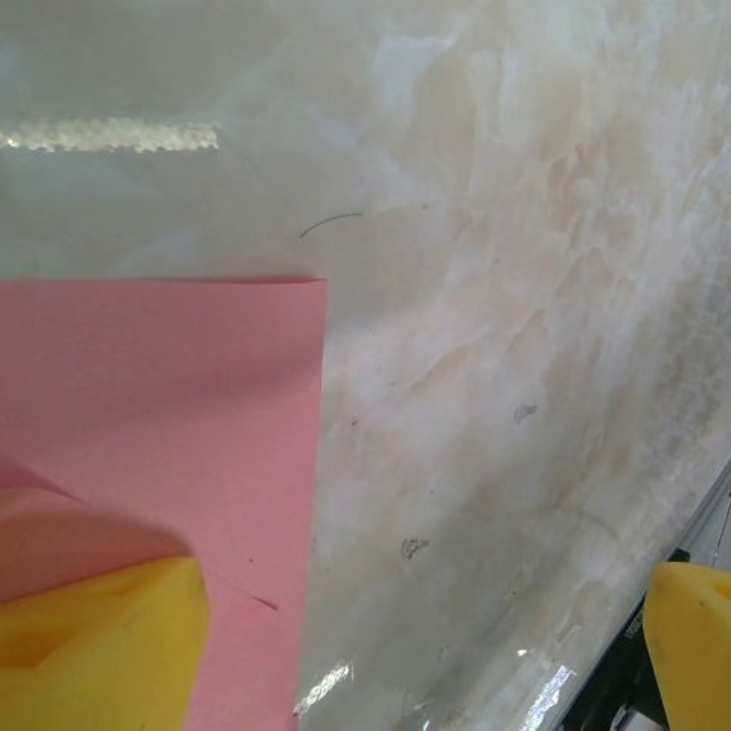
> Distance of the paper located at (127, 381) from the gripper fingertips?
That's about 5.4 cm.
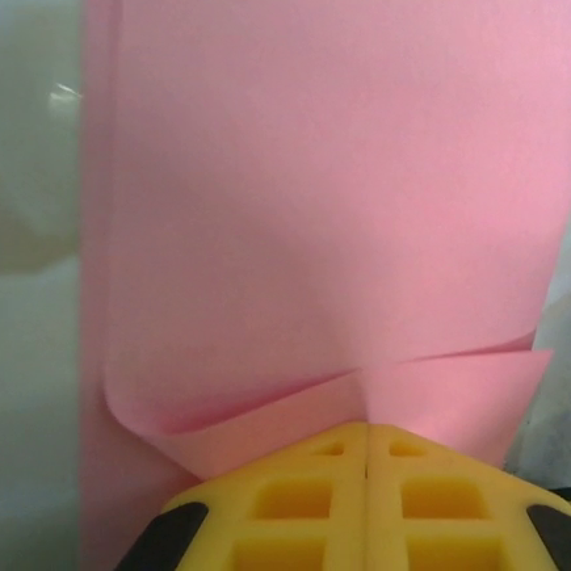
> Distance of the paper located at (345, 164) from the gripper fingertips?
That's about 5.2 cm.
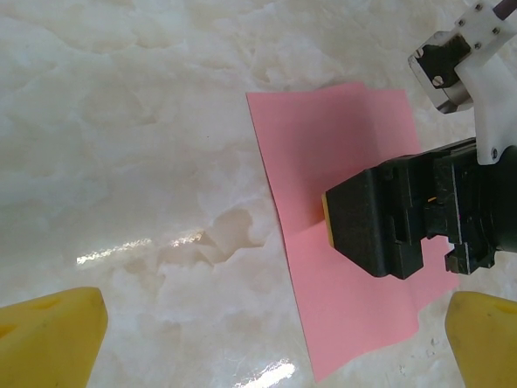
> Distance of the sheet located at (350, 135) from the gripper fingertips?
That's about 20.0 cm.
